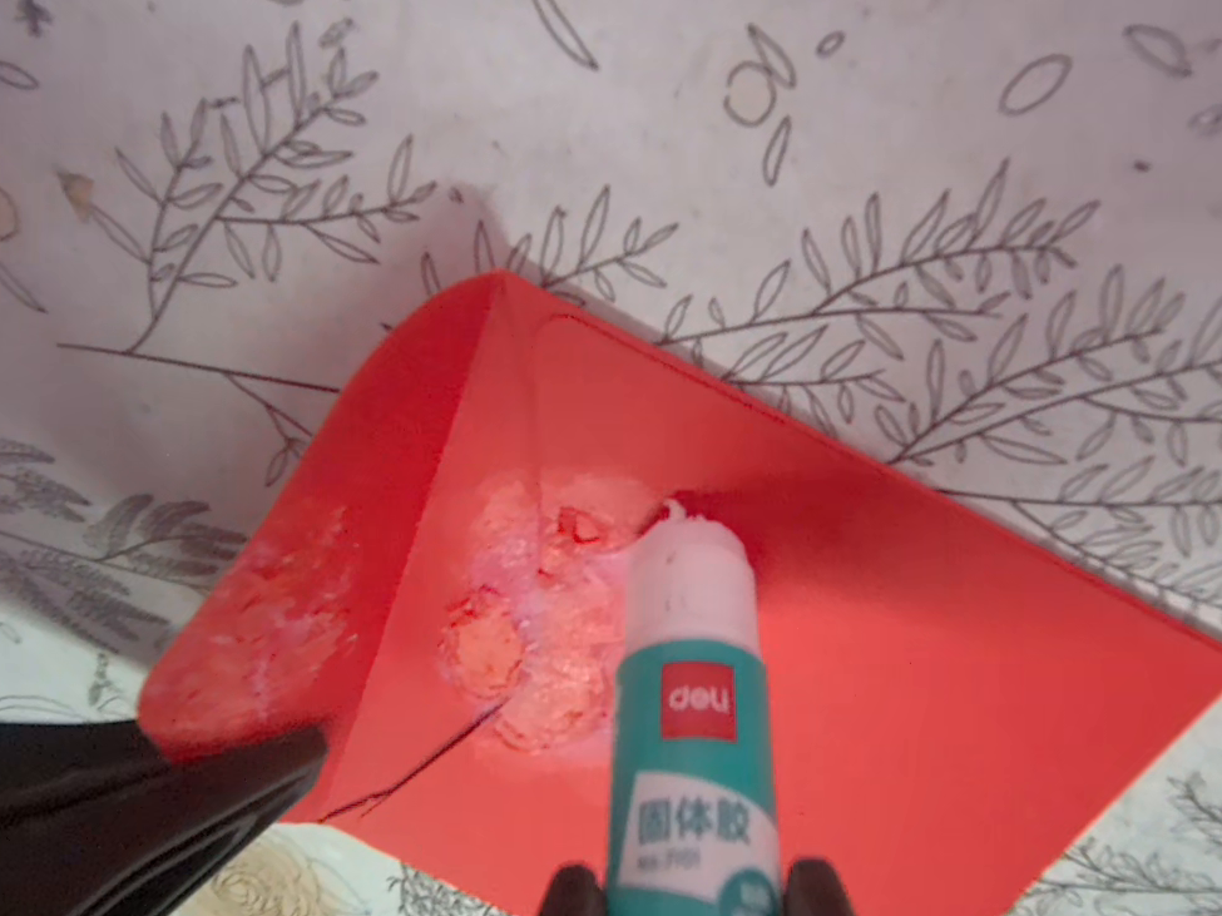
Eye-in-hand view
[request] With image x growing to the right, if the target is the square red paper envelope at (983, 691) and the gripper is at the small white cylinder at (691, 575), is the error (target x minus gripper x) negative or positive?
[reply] positive
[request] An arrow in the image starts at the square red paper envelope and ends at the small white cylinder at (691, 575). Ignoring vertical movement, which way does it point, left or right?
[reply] left
